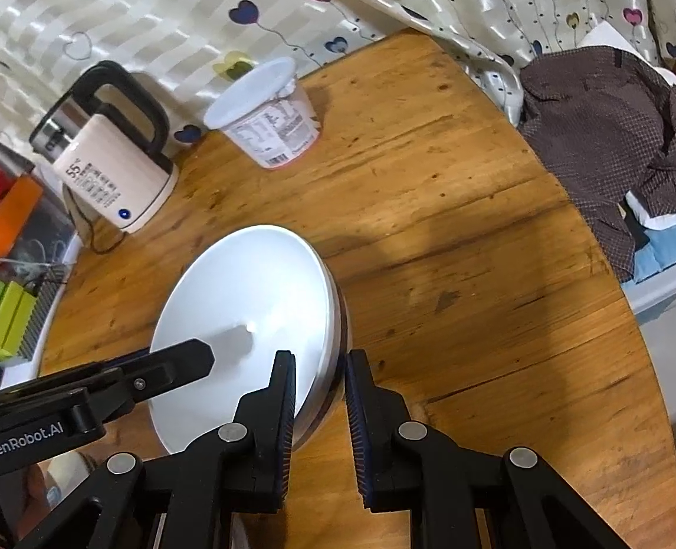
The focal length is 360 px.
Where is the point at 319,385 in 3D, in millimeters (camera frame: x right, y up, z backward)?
(-6, -36, -114)

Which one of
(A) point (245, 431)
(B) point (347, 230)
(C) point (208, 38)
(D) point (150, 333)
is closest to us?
(A) point (245, 431)

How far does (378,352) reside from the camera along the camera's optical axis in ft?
0.729

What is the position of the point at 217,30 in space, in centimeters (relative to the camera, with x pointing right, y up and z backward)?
(-19.2, 40.2, -47.6)

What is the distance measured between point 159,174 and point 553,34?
77.1cm

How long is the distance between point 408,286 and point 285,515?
0.555 feet

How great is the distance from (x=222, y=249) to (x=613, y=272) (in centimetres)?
22.3

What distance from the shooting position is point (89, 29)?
0.373 metres

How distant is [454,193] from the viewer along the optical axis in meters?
0.258

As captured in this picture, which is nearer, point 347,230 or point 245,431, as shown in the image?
point 245,431

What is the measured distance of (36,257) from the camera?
63.8 centimetres

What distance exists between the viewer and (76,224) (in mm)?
616

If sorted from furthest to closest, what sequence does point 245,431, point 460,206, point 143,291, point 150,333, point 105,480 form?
point 143,291 → point 150,333 → point 460,206 → point 245,431 → point 105,480

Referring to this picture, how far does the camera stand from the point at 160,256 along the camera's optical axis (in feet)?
1.389

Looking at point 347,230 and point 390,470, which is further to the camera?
point 347,230

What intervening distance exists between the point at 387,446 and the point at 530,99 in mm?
621

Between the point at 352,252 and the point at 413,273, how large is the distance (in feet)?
0.182

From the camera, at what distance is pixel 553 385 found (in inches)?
6.33

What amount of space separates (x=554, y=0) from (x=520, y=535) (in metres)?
0.776

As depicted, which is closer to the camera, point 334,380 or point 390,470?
point 390,470

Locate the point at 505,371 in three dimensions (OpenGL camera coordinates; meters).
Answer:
(0.092, -0.053, -0.178)

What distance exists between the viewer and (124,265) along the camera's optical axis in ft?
1.542

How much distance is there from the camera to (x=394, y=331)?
0.737ft
